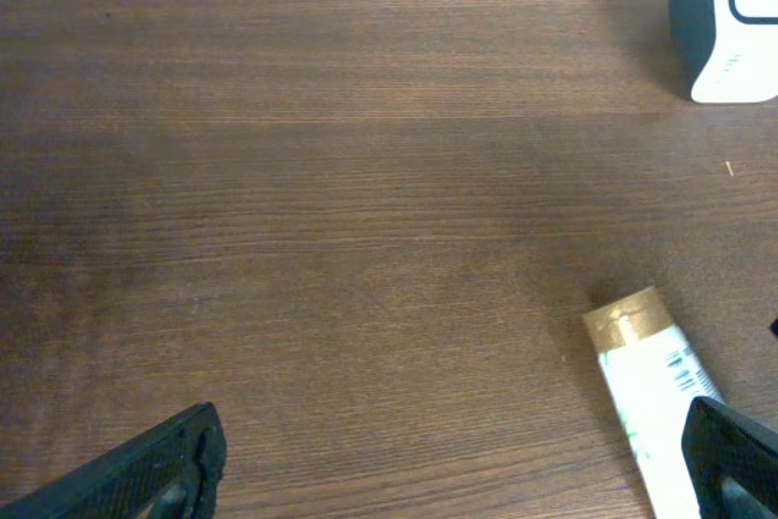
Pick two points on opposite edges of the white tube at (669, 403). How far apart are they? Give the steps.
Real span ≈ 5.8 cm
Edge pixels: (622, 421), (713, 387)
Span in pixels = √((713 - 622)² + (421 - 387)²) = 97 px
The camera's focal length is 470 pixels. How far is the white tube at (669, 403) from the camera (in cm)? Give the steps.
Distance from the camera = focal length × real span / span in pixels = 470 × 5.8 / 97 = 28.1 cm
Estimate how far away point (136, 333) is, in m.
0.29
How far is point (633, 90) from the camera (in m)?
0.40
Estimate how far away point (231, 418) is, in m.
0.28
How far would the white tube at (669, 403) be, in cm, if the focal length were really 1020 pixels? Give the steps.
Distance from the camera = focal length × real span / span in pixels = 1020 × 5.8 / 97 = 61.0 cm
